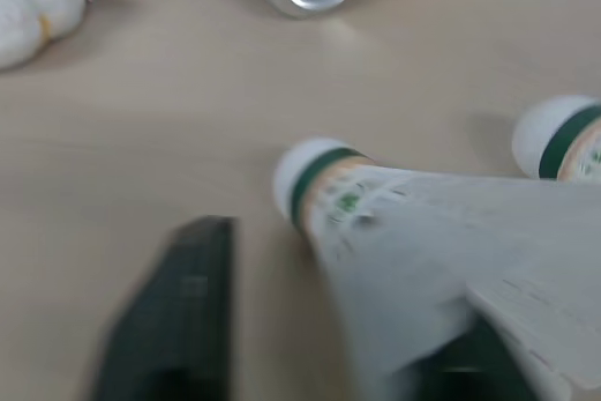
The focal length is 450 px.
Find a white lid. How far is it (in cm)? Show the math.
Location: (538, 126)
Edges: (517, 163), (571, 95)
Size in the image = sqrt((571 - 517)^2 + (163 - 95)^2) = 87 px
Actual size: about 2.3 cm
Depth = focal length * actual size / size in the image = 450 * 2.3 / 87 = 11.9 cm
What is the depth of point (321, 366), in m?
0.093
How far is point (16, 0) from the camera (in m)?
0.198
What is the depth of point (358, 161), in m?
0.118
